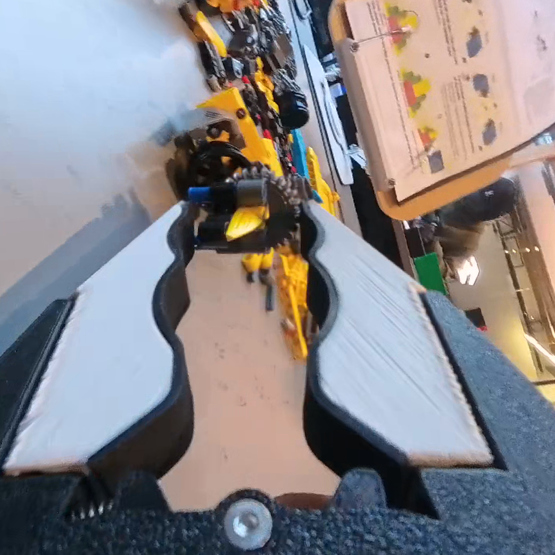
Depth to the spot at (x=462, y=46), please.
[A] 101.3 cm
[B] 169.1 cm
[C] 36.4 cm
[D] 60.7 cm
D
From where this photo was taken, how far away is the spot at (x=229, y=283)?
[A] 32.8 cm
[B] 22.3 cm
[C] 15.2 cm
B
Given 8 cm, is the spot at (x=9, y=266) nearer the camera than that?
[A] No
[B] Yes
A
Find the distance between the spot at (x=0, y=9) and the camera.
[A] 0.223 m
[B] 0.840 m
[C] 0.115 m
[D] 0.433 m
C
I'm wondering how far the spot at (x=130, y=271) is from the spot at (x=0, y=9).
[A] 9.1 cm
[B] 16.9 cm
A
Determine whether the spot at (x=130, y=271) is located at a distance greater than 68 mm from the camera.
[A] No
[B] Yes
B
